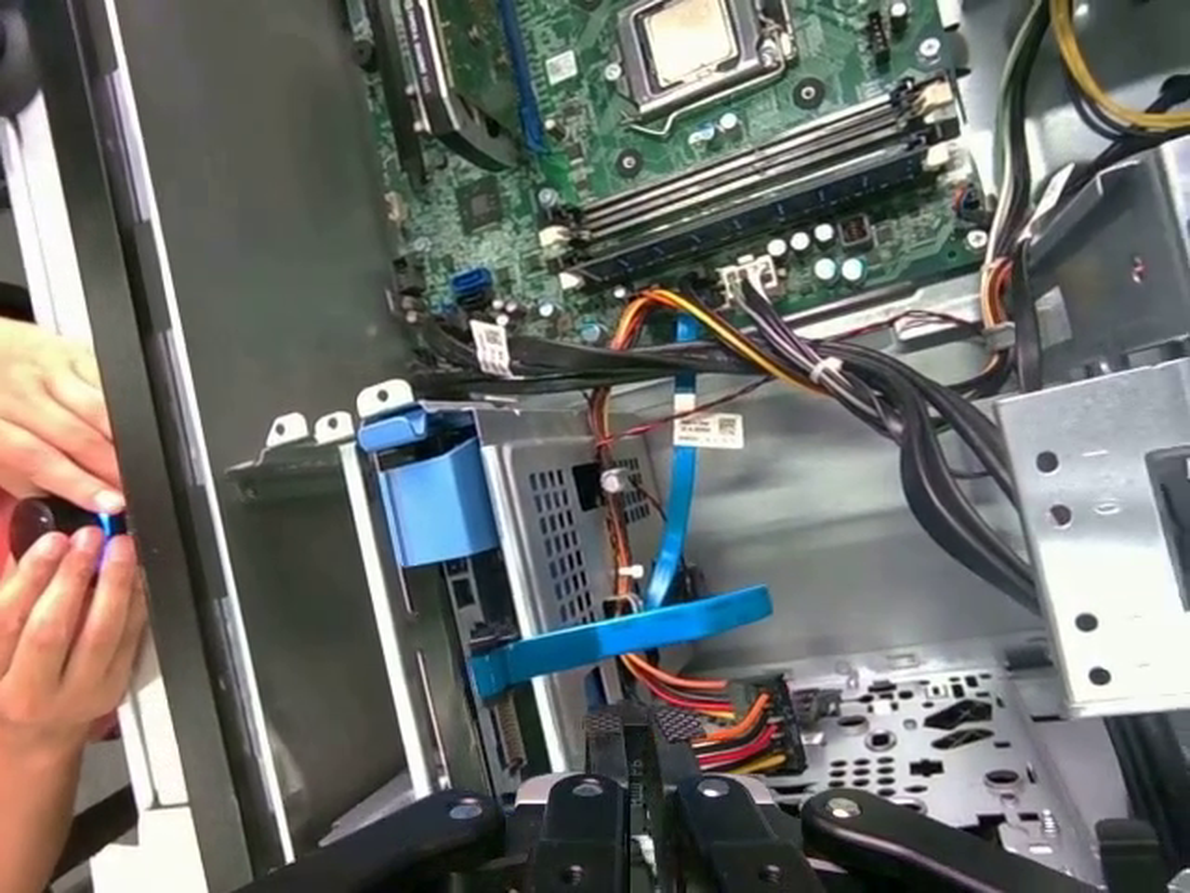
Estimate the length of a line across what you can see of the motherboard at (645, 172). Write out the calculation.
Actual size ≈ 25.7 cm
Edge pixels: (383, 172), (971, 172)
Size in pixels = 971 - 383 = 588 px
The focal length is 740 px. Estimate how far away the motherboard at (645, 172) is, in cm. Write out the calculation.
Distance = focal length * actual size / size in pixels = 740 * 25.7 / 588 = 32.3 cm
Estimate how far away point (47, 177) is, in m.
0.474
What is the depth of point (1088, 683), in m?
0.135
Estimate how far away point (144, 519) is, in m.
0.203
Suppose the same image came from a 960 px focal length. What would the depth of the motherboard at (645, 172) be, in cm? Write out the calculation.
Distance = focal length * actual size / size in pixels = 960 * 25.7 / 588 = 42.0 cm
